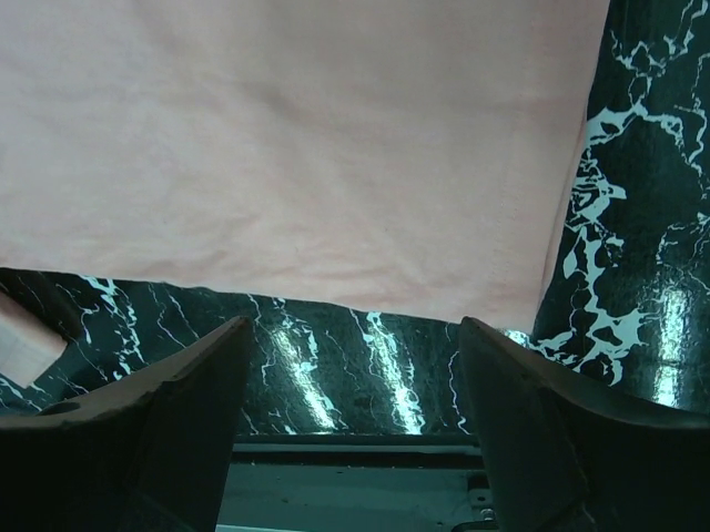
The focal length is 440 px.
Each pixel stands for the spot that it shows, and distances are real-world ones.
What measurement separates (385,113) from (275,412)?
0.828 feet

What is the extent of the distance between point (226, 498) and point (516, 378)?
447 mm

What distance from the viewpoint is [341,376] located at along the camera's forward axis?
1.005 feet

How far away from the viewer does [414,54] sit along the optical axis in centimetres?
17.9

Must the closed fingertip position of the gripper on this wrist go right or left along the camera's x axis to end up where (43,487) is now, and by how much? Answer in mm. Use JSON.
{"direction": "left", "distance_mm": 39}

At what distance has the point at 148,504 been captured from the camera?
78mm

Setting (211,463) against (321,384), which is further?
(321,384)

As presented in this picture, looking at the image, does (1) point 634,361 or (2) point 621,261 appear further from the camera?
(1) point 634,361

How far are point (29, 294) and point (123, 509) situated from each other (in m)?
0.33

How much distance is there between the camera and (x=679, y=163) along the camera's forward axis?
0.600ft

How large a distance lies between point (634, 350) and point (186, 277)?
272mm

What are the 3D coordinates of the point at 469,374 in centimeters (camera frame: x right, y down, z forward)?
(3.5, 3.3, 14.0)

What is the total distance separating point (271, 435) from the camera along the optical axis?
37.0 cm

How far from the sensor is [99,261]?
286 millimetres

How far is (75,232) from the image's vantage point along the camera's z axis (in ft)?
0.90

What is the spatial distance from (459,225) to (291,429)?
0.23 meters

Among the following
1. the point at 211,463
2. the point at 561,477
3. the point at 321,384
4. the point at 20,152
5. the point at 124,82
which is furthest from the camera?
the point at 321,384

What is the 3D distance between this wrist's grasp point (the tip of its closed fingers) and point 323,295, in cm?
11.6

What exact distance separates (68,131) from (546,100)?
0.795 ft

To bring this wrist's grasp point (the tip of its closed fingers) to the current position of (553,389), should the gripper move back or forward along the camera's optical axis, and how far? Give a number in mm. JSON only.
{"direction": "back", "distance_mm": 64}

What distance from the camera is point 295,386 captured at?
323mm

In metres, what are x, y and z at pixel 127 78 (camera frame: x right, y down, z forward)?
(-0.113, -0.094, 0.209)

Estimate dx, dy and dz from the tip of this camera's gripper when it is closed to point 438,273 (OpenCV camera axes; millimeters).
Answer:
(45, -18, 89)

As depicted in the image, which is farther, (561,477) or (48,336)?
(48,336)

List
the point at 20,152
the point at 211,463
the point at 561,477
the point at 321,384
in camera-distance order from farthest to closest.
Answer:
the point at 321,384, the point at 20,152, the point at 211,463, the point at 561,477

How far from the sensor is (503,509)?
0.11 metres

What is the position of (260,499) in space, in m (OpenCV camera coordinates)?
(-0.101, 0.232, 0.437)
